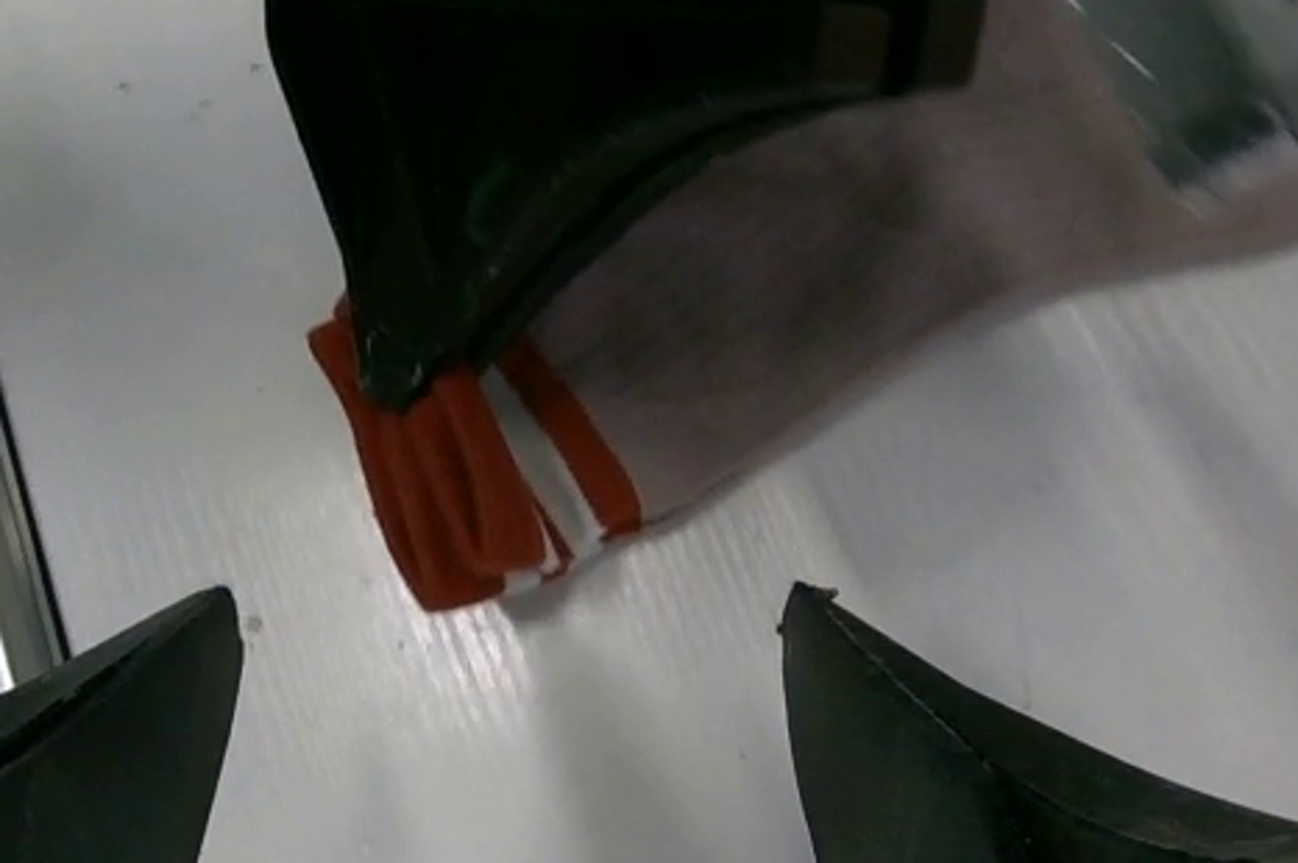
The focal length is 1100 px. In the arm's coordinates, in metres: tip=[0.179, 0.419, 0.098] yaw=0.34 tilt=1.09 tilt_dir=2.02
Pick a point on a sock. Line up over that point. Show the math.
Sock: at (845, 238)
Spot straight below the gripper: (612, 650)
Error right in the picture ≈ 0.052 m
Error up in the picture ≈ 0.086 m
Picture right, in the arm's axes = (cos(yaw), sin(yaw)) = (cos(0.34), sin(0.34)) = (0.943, 0.333)
Picture up, in the arm's axes = (-sin(yaw), cos(yaw)) = (-0.333, 0.943)
Move = error right × picture right + error up × picture up = 0.052 × (0.943, 0.333) + 0.086 × (-0.333, 0.943) = (0.020, 0.098) m
Target = tip + move = (0.179, 0.419) + (0.020, 0.098) = (0.199, 0.517) m
Length of the move = √(0.020² + 0.098²) = 0.100 m
Lined up before the move (within 0.02 m)? 0.100 ≥ 0.02, so no
